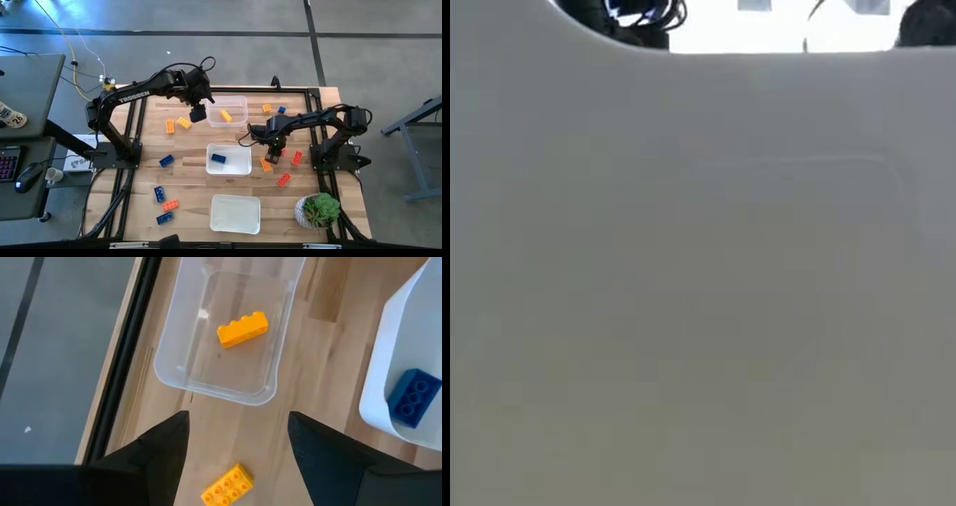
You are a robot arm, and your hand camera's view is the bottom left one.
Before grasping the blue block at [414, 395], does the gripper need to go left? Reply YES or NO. NO.
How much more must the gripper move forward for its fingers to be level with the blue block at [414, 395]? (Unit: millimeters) Looks like 148 mm.
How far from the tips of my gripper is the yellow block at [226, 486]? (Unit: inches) Distance is 8.4 in.
